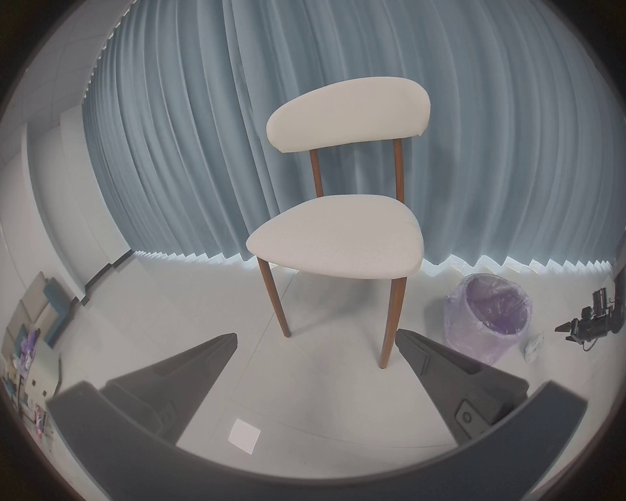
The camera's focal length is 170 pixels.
Q1. For this image, determine the depth of the spot at (202, 340).
[A] 67.9 cm
[B] 40.0 cm
A1. A

Q2. When you look at this photo, can you tell me which of the two, the spot at (344, 256) or the spot at (178, 313), is positioned farther away from the camera that took it?
[A] the spot at (344, 256)
[B] the spot at (178, 313)
A2. B

Q3. Of the spot at (243, 375) and the spot at (384, 384), is the latter farther from the camera?
[A] Yes
[B] No
A3. B

Q4. Can you measure the spot at (178, 313) to the spot at (202, 340)?
[A] 33.5 cm
[B] 18.7 cm
A4. A

Q5. Which one is farther, camera-wise: the spot at (430, 164) or the spot at (312, 245)?
[A] the spot at (430, 164)
[B] the spot at (312, 245)
A5. A

Q6. For the log: distance between the spot at (384, 384) and the spot at (312, 245)?
[A] 237.4 cm
[B] 109.0 cm
[C] 50.0 cm
A6. C

Q7. How much distance lies between the spot at (243, 375) and the spot at (344, 256), point to point?
[A] 30.7 cm
[B] 7.5 cm
[C] 15.2 cm
[D] 62.2 cm
A7. D

